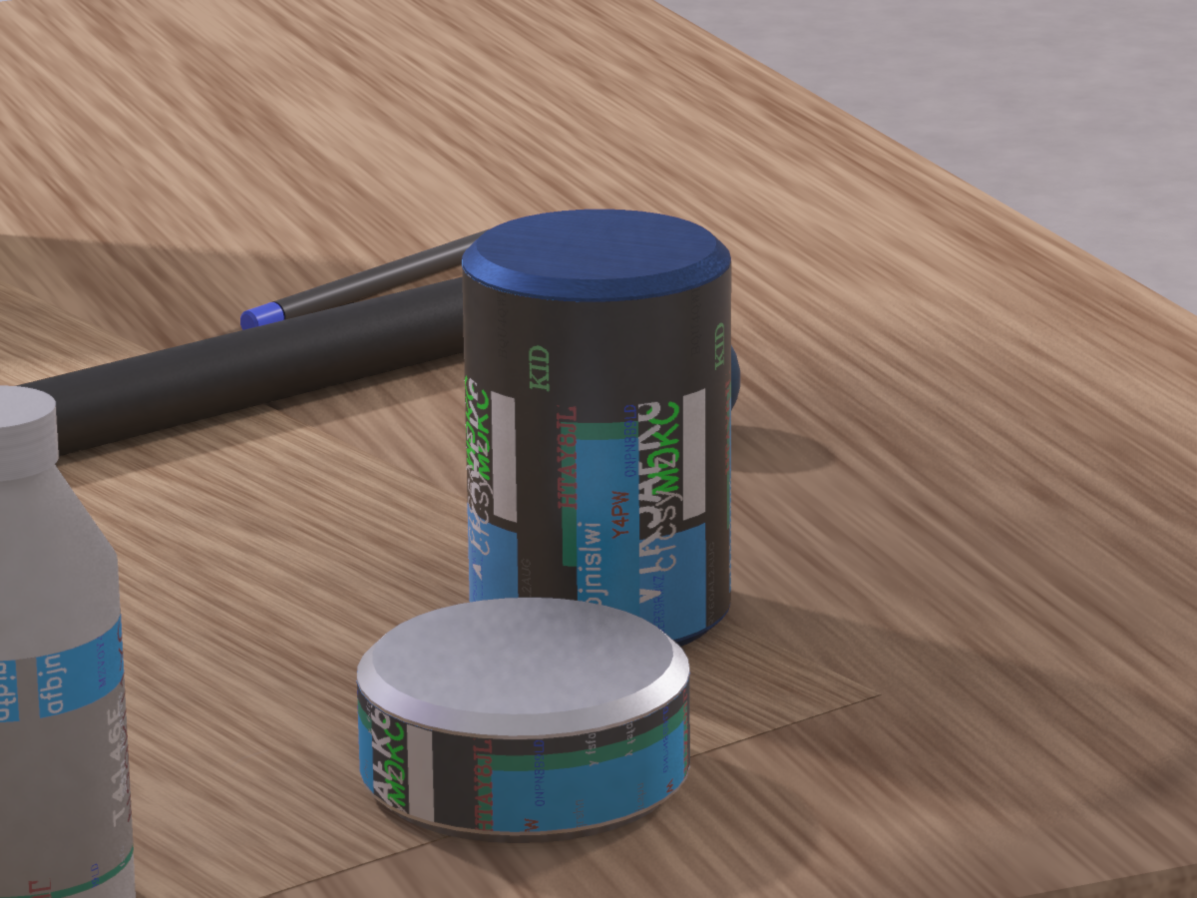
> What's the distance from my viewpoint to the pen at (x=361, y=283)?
The image puts the pen at (x=361, y=283) at a depth of 144.6 centimeters.
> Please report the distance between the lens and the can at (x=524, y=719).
The range from the camera to the can at (x=524, y=719) is 101.9 centimeters.
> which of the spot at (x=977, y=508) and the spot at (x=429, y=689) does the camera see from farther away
As for the spot at (x=977, y=508) and the spot at (x=429, y=689), the farther away is the spot at (x=977, y=508).
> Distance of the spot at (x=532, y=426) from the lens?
The spot at (x=532, y=426) has a depth from the camera of 111.9 centimeters.
